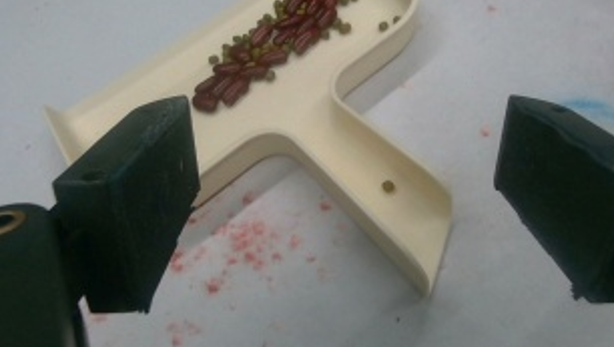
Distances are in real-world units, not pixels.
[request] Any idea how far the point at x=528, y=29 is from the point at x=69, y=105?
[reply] Approximately 9.3 inches.
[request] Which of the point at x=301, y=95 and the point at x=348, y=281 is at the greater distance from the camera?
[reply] The point at x=301, y=95.
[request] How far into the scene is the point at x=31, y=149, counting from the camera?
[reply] Approximately 9.0 inches.
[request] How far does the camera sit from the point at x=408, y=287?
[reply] Approximately 5.8 inches.
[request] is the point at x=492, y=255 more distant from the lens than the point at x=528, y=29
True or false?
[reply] False.
